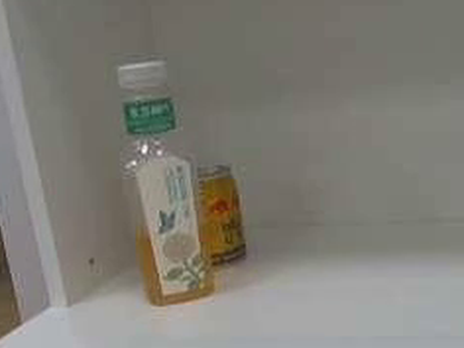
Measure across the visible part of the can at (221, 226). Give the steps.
True size ~ 9.4 cm
Opposite edges: (213, 165), (226, 263)
Size in pixels = sqrt((226 - 213)**2 + (263 - 165)**2) = 99 px
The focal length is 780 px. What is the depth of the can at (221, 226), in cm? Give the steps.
Depth = focal length * true size / size in pixels = 780 * 9.4 / 99 = 74.1 cm
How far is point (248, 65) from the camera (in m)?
0.829
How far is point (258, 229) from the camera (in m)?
0.869
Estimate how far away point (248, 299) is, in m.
0.658
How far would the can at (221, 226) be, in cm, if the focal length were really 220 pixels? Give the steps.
Depth = focal length * true size / size in pixels = 220 * 9.4 / 99 = 20.9 cm
